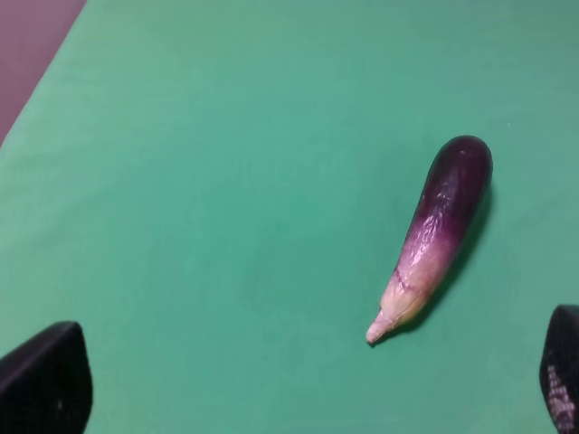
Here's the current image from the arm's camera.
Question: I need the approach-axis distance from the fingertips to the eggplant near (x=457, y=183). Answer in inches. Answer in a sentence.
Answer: To be level with the eggplant near (x=457, y=183), the gripper must still advance 9.7 in.

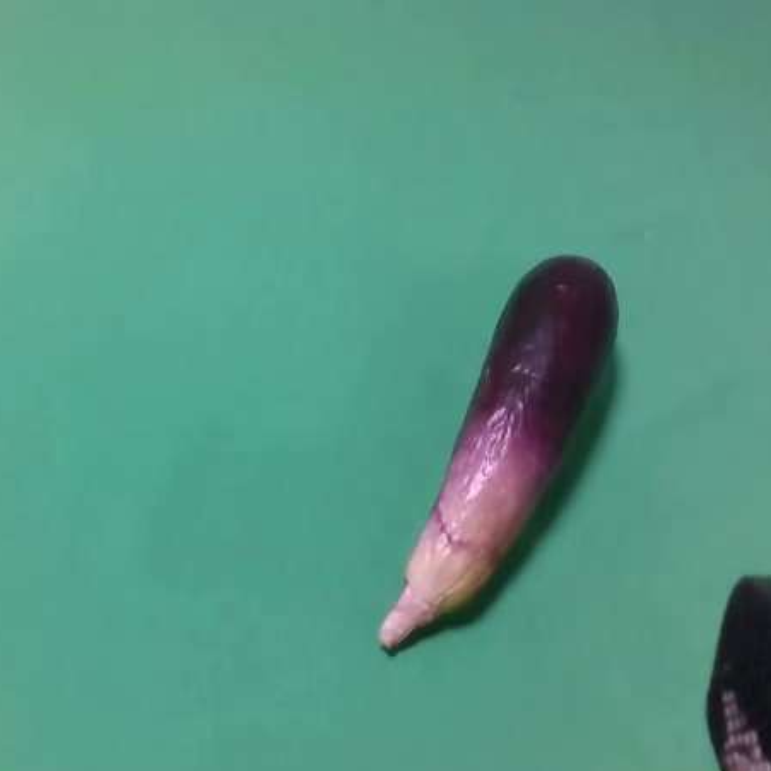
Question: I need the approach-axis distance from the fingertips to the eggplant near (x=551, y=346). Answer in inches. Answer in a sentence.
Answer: To be level with the eggplant near (x=551, y=346), the gripper must still advance 9.7 in.

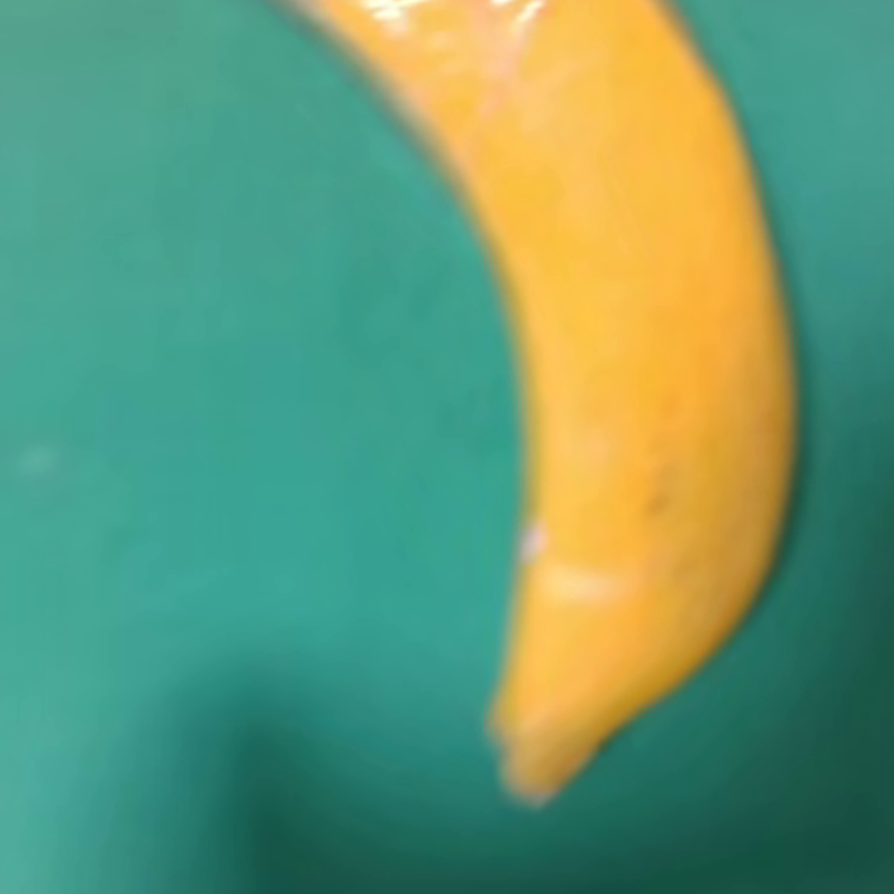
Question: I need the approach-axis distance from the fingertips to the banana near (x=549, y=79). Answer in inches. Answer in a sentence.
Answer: To be level with the banana near (x=549, y=79), the gripper must still advance 2.4 in.

